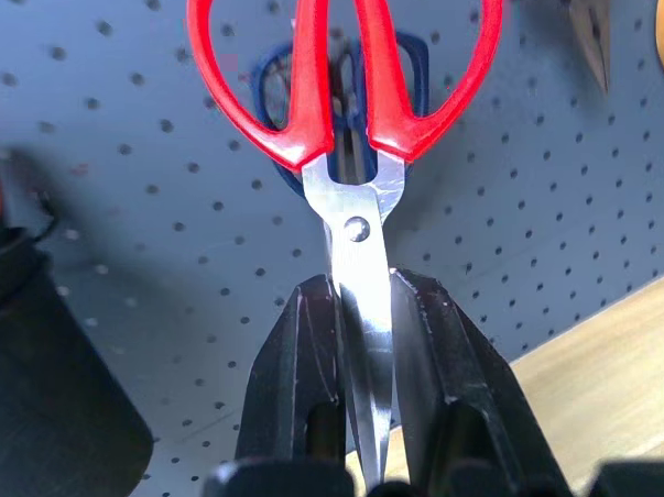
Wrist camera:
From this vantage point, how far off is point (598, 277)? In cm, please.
33.2 cm.

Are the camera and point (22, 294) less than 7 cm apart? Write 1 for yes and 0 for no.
0

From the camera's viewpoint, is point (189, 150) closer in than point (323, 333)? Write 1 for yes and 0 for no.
0

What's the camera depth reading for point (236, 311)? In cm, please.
26.3 cm.

